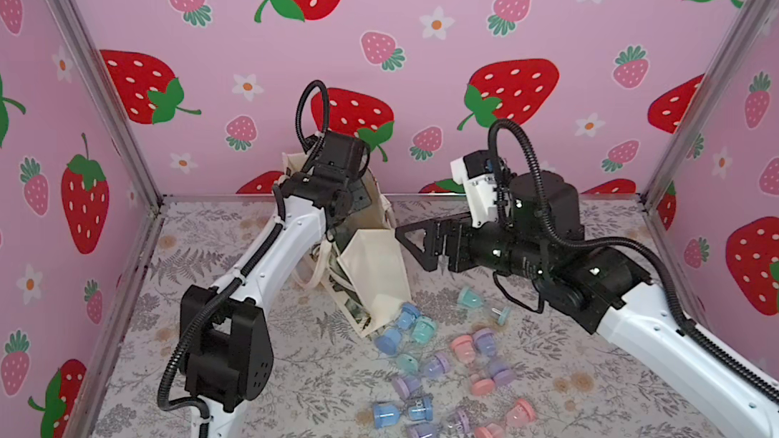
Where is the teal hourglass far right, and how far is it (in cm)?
(502, 318), 99.6 cm
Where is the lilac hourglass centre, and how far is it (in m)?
(422, 436), 0.847 m
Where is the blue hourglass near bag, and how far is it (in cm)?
(408, 314), 101.0 cm
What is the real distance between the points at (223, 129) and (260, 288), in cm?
65.5
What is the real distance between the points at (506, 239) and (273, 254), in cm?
27.7
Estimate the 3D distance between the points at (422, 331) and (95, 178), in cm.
71.0
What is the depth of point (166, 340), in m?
1.00
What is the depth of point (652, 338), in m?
0.49
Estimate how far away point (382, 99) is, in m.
1.07
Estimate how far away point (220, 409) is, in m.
0.60
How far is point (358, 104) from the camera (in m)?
1.09
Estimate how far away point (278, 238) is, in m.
0.64
